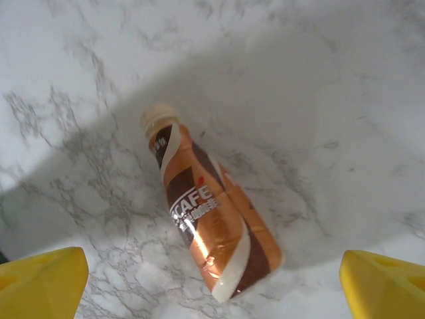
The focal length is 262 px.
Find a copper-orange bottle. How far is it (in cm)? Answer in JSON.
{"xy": [209, 229], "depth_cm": 17.2}
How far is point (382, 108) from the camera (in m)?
0.229
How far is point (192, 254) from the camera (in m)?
0.182
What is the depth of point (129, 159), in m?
0.253
